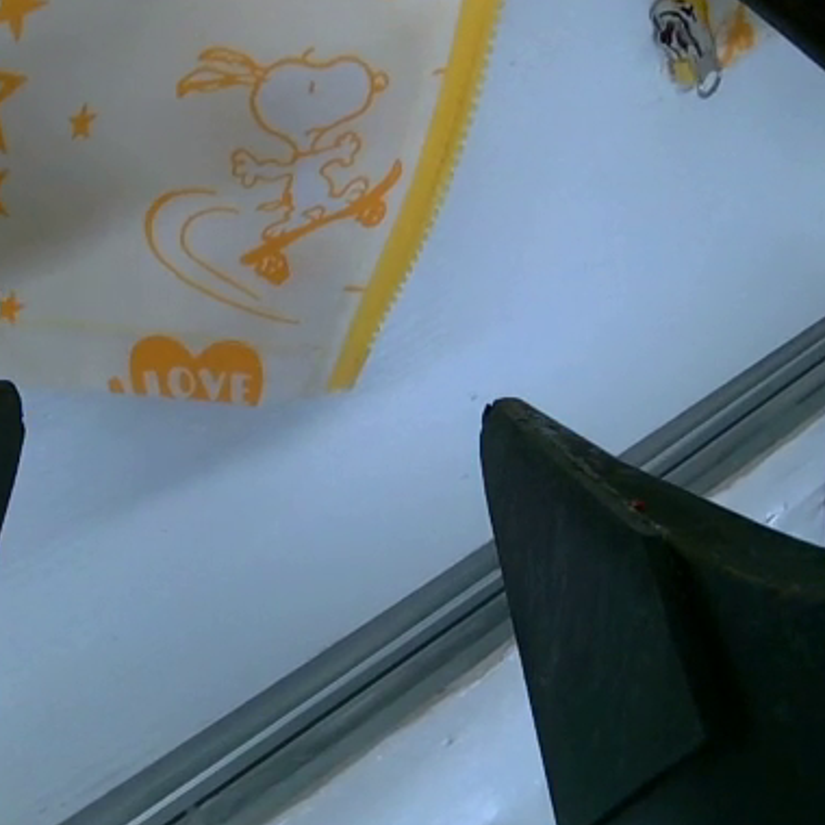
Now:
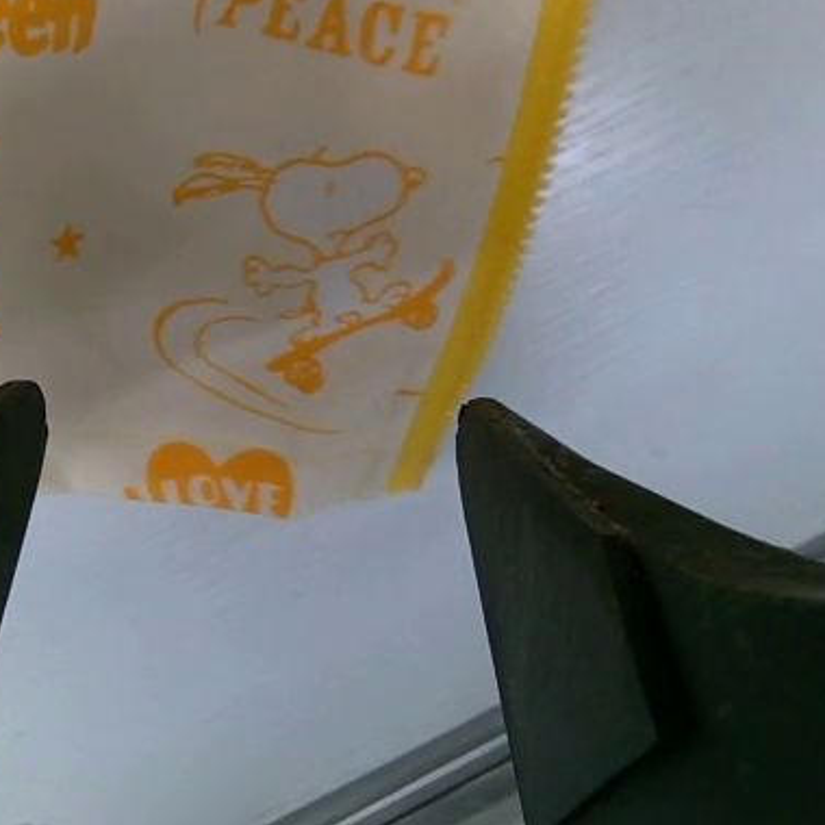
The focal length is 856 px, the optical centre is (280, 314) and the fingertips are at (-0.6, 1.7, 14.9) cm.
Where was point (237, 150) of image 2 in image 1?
[238, 47]
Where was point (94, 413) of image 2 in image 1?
[85, 303]
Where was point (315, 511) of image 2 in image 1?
[276, 401]
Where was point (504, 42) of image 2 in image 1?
out of view
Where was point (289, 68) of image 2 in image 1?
out of view
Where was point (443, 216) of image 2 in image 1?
[398, 119]
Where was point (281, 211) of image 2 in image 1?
[267, 107]
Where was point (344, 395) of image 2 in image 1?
[305, 288]
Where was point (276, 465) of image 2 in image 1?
[247, 355]
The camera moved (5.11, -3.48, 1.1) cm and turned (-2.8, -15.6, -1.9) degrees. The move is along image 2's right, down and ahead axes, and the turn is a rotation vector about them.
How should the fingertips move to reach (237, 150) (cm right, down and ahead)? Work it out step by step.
Same point in image 1: (238, 47)
Lens distortion: small
With the camera's turn undone = (238, 47) rotated by (2.8, 15.6, 1.9) degrees = (486, -5)
Parallax in x = 486 - 237 = 249 px
Pixels from centre = 486 - 280 = 206 px
Depth = (focal length * move right - pixels from centre * move ahead) / parallax = (856 * 5.11 - 206 * 1.1) / 249 = (4374.16 - 226.6) / 249 = 4147.56 / 249 = 16.7 cm
Right of the camera = (x - centre x) * depth / focal length = (237 - 280) * 16.7 / 856 = -0.8 cm
Down from the camera = (y - centre y) * depth / focal length = (150 - 314) * 16.7 / 856 = -3.2 cm
From the fingertips = (right, down, depth) - fingertips = (-0.8, -3.2, 16.7) - (-0.6, 1.7, 14.9) = (-0.2, -4.9, 1.8) cm
Would closing now pinch that exact spot? no
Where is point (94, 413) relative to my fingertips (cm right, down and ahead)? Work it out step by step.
Same point in image 1: (85, 303)
Lens distortion: small
With the camera's turn undone = (85, 303) rotated by (2.8, 15.6, 1.9) degrees = (322, 259)
Parallax in x = 322 - 94 = 228 px
Pixels from centre = 322 - 280 = 42 px
Depth = (focal length * move right - pixels from centre * move ahead) / parallax = (856 * 5.11 - 42 * 1.1) / 228 = (4374.16 - 46.2) / 228 = 4327.96 / 228 = 19.0 cm
Right of the camera = (x - centre x) * depth / focal length = (94 - 280) * 19.0 / 856 = -4.1 cm
Down from the camera = (y - centre y) * depth / focal length = (413 - 314) * 19.0 / 856 = 2.2 cm
From the fingertips = (right, down, depth) - fingertips = (-4.1, 2.2, 19.0) - (-0.6, 1.7, 14.9) = (-3.5, 0.5, 4.1) cm
Would closing now pinch that exact spot? no
